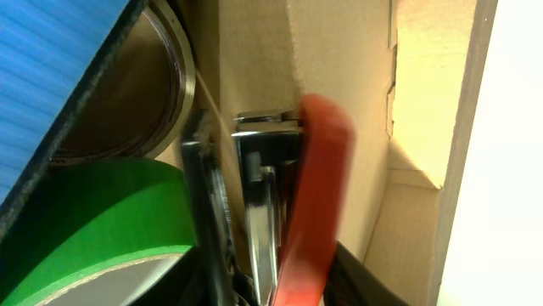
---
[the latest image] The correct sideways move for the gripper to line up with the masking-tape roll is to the left.
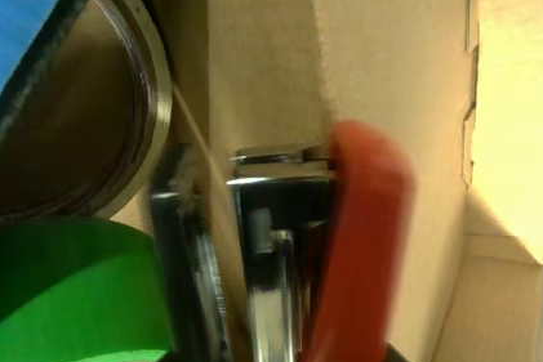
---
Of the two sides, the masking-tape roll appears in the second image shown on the left.
